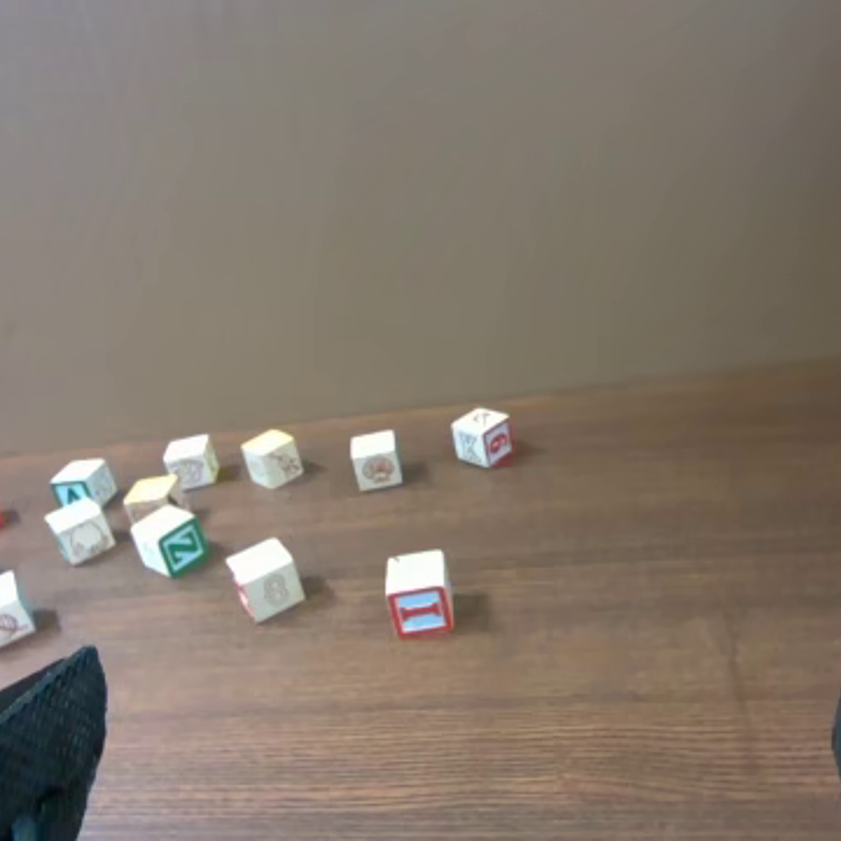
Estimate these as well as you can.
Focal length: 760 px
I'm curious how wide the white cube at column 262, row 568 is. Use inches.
Roughly 1.2 in.
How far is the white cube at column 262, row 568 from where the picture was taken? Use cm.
It's 41.0 cm away.
